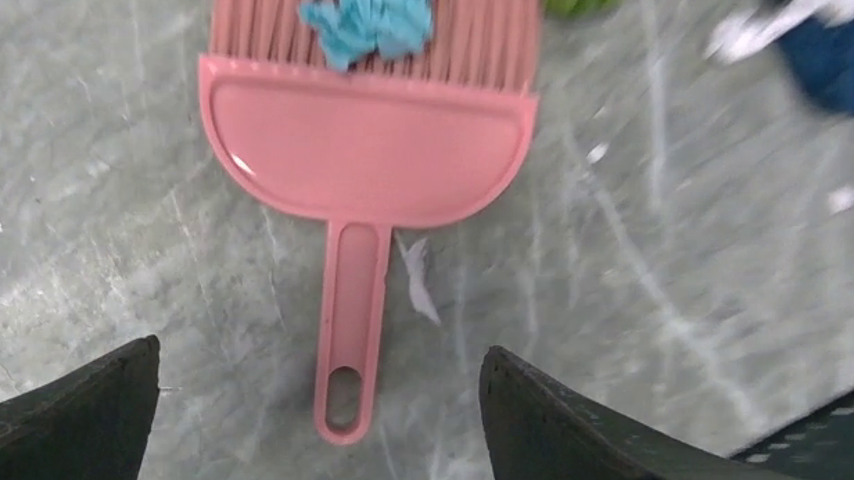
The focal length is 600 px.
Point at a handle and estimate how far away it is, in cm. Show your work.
Position in the image: (350, 315)
Endpoints: (343, 445), (360, 223)
Size in pixels = √((360 - 343)² + (445 - 223)²) = 223 px
Actual size ≈ 8.0 cm
Depth = focal length · actual size / size in pixels = 600 · 8.0 / 223 = 21.5 cm
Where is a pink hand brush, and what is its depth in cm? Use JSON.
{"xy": [375, 149], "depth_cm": 21.5}
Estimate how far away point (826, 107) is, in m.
0.232
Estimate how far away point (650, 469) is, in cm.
7.5
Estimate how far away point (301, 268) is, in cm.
21.9
